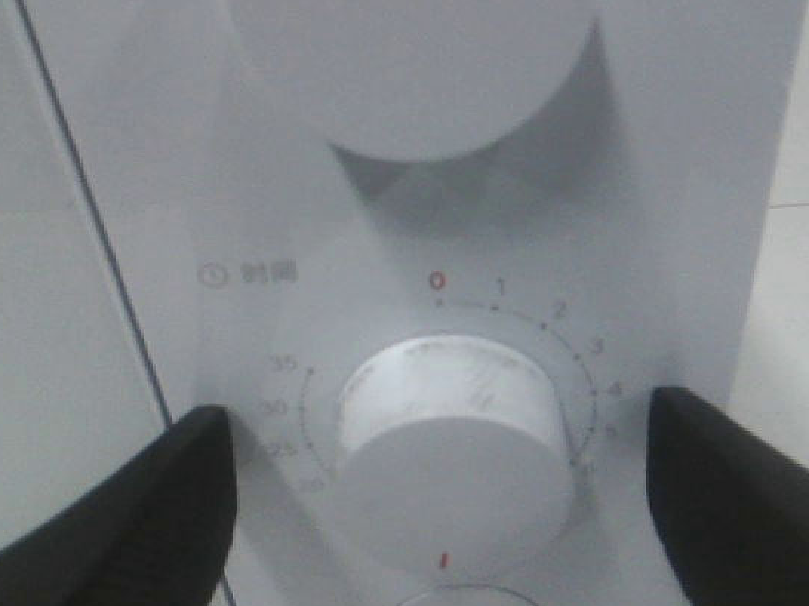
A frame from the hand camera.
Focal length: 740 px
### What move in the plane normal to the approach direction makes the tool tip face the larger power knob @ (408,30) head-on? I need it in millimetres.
Left by 3mm and up by 67mm.

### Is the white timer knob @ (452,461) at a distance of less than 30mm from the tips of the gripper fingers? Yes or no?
Yes.

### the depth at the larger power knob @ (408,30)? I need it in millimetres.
About 74mm.

